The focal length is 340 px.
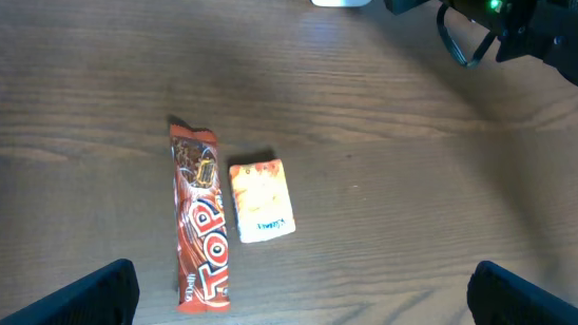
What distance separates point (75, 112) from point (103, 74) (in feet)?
0.16

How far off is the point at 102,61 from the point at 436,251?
0.43 metres

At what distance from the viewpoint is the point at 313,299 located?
354 mm

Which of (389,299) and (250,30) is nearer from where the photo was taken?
(389,299)

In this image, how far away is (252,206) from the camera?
0.33 m

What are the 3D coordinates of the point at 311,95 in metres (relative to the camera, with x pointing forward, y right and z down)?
(0.409, 0.027, -0.080)

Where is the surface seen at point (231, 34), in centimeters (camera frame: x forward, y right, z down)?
(40.4, -6.7, -15.1)

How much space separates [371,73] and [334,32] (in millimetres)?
72

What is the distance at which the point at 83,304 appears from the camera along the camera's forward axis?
0.08m

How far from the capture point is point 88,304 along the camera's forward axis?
0.08m

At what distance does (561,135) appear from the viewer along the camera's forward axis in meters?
0.49

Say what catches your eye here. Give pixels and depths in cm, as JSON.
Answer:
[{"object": "small orange packet", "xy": [262, 201], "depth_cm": 33.5}, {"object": "red candy bar", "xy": [199, 226], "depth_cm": 32.5}]

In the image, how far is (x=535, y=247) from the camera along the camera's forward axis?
432mm

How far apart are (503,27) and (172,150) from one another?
30.2 cm

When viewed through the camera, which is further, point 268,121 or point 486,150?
point 486,150

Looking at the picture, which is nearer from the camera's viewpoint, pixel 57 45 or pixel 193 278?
pixel 193 278

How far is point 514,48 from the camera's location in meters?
0.23

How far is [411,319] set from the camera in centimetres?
37.2
